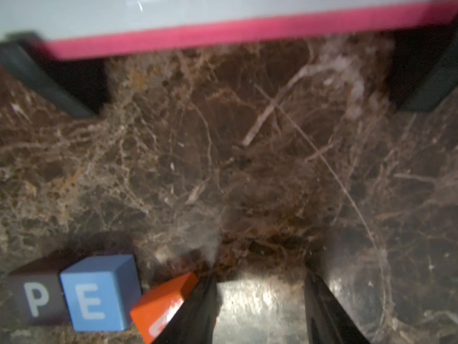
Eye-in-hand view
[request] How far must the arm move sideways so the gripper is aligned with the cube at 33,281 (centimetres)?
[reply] Left by 11.4cm.
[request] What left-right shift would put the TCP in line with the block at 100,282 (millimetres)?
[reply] Left by 76mm.
